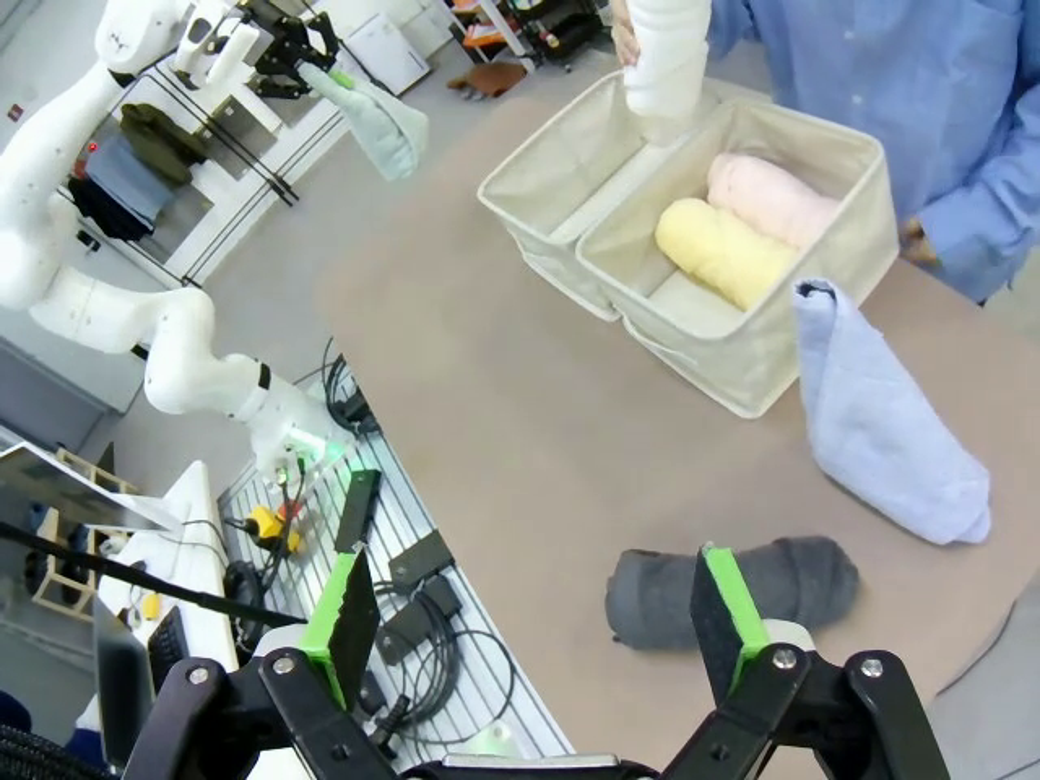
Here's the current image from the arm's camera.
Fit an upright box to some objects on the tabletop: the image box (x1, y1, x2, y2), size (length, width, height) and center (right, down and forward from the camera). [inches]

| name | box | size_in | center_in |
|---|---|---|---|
| light blue towel | [795, 280, 991, 544] | [8.0, 3.3, 7.3] | [11.4, 1.4, 15.2] |

